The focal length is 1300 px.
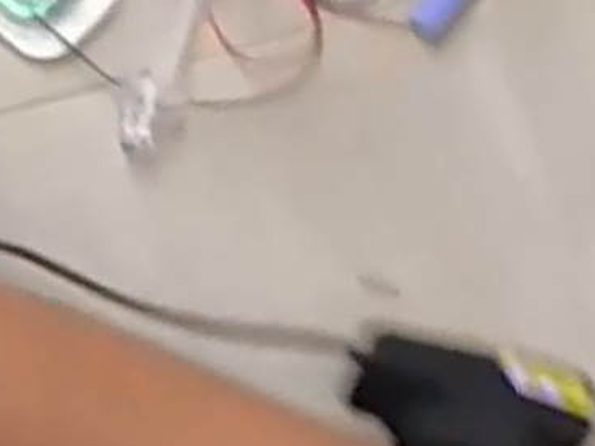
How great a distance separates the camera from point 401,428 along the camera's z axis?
1.202 feet

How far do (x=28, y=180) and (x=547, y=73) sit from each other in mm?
194

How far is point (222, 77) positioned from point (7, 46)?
8.0 centimetres

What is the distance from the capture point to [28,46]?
1.544 ft

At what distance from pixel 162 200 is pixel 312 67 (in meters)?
0.074

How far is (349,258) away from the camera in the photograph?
46.5 cm

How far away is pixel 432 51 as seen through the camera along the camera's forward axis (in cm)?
48.3

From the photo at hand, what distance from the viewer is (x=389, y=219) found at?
18.42 inches

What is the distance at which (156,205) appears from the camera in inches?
18.07

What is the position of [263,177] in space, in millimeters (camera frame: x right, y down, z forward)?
(-12, -16, 464)

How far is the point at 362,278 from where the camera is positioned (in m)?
0.465

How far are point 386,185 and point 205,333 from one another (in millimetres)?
107

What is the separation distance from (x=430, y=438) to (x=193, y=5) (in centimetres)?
19.6

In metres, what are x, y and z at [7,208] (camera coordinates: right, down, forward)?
(-0.103, -0.005, 0.455)

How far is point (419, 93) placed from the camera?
47.8 centimetres

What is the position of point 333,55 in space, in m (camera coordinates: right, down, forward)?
(0.013, -0.062, 0.479)

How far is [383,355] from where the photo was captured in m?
0.372
